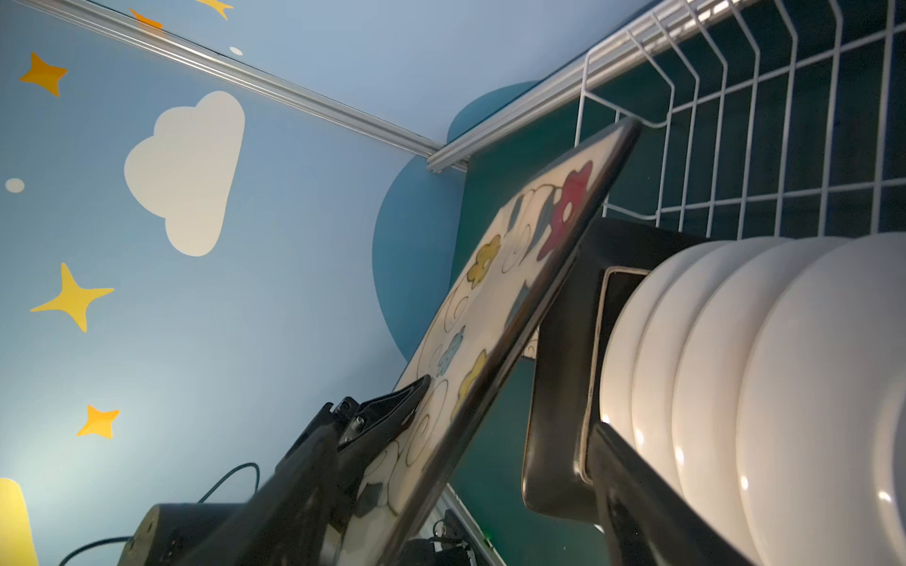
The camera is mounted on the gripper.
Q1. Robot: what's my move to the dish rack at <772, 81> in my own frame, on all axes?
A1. 29.3 cm right / 9.8 cm up / 27.3 cm forward

